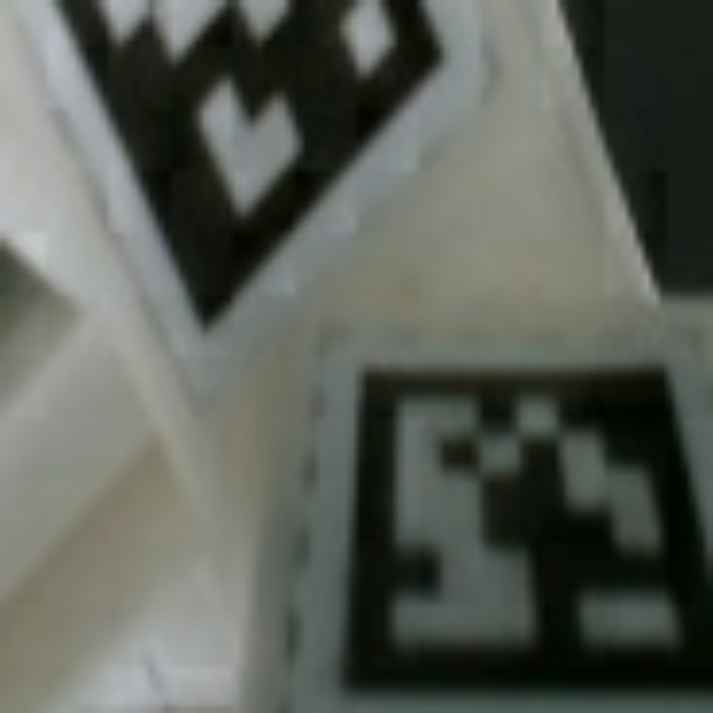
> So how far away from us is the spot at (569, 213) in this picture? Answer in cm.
12 cm or so.
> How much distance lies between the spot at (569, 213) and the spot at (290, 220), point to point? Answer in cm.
That's roughly 3 cm.
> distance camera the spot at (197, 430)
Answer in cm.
About 13 cm.
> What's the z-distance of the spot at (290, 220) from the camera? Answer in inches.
The depth is 5 in.
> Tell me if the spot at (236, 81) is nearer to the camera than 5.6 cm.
no
